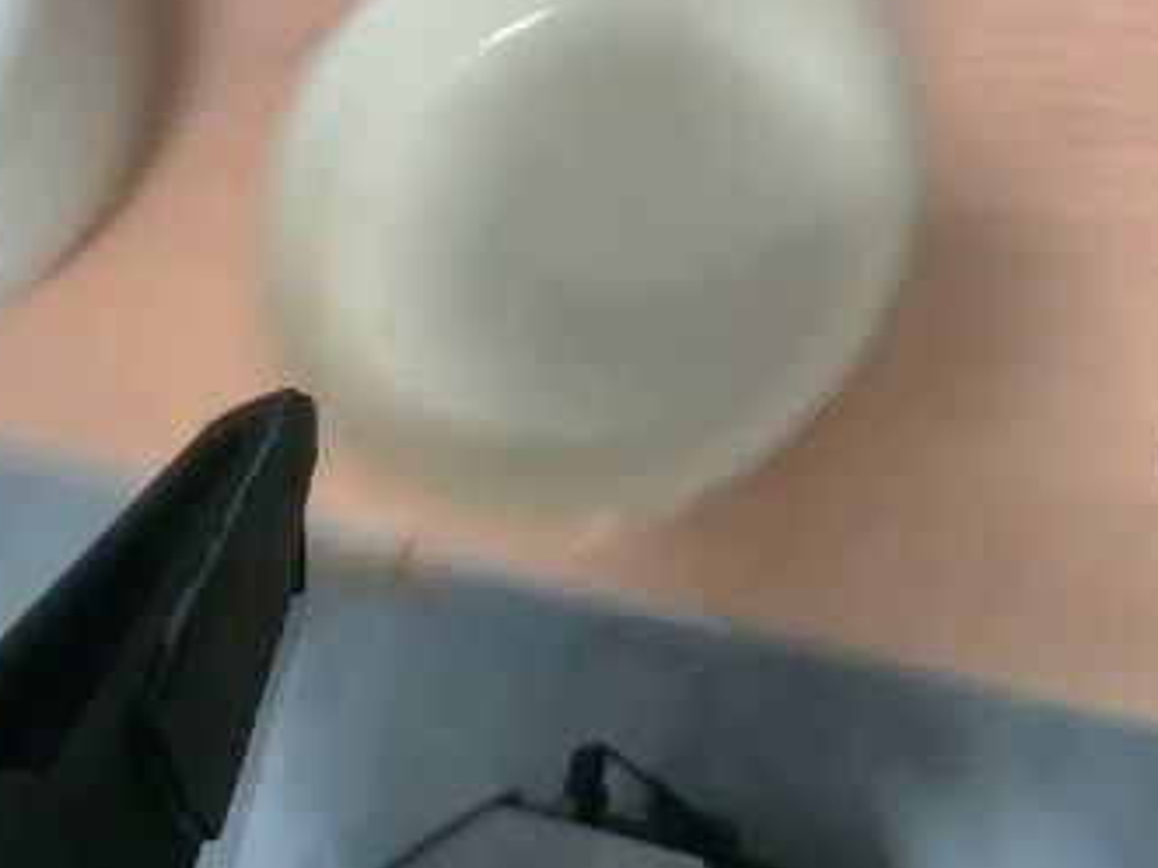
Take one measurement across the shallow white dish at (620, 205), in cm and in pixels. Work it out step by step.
Physical span ≈ 14.3 cm
Endpoints: (277, 156), (907, 246)
Span in the image = √((907 − 277)² + (246 − 156)²) = 636 px
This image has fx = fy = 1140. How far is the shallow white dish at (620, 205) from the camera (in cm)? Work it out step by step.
Distance from the camera = focal length × physical span ÷ span in the image = 1140 × 14.3 ÷ 636 = 25.6 cm
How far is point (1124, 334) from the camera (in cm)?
22.2
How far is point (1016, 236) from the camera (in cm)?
23.3
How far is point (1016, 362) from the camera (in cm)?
22.5
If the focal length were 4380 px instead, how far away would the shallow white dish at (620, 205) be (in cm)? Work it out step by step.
Distance from the camera = focal length × physical span ÷ span in the image = 4380 × 14.3 ÷ 636 = 98.5 cm
